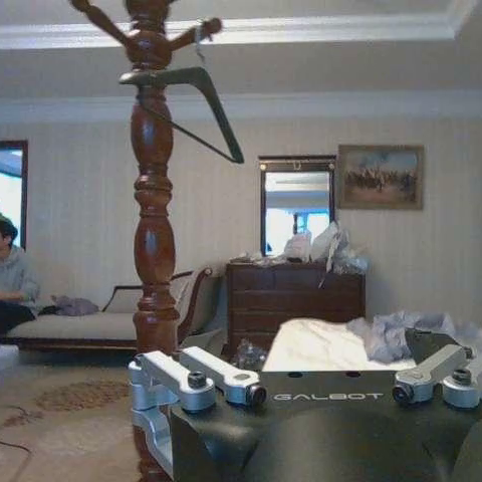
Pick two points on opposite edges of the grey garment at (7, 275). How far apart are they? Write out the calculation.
Real span ≈ 36.9 cm
Edge pixels: (1, 291), (20, 248)
Span in the image = √((20 − 1)² + (291 − 248)²) = 47 px
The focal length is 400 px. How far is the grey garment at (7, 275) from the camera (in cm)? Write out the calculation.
Depth = focal length × real span ÷ span in the image = 400 × 36.9 ÷ 47 = 314.0 cm
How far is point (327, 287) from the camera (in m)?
3.281
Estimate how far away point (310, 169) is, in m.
3.775
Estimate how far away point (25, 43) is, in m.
2.869
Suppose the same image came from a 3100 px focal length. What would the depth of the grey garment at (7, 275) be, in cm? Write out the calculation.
Depth = focal length × real span ÷ span in the image = 3100 × 36.9 ÷ 47 = 2433.8 cm
